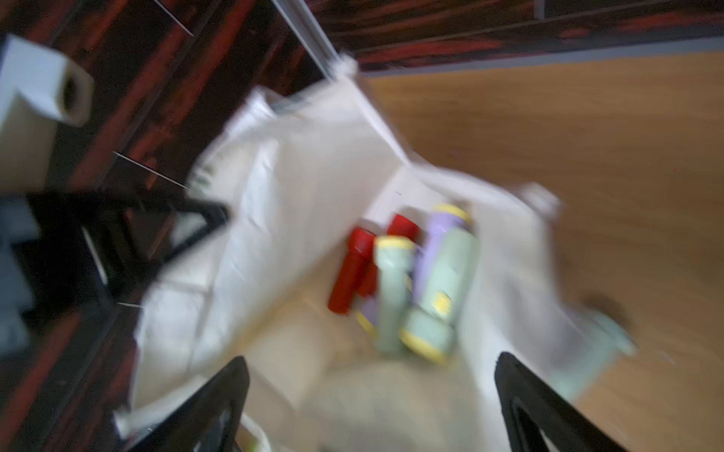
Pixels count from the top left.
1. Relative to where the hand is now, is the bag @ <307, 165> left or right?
left
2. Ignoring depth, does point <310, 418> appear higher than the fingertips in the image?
no
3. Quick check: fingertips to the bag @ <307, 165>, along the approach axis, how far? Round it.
roughly 6 inches
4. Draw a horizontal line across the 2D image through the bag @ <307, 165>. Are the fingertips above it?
no
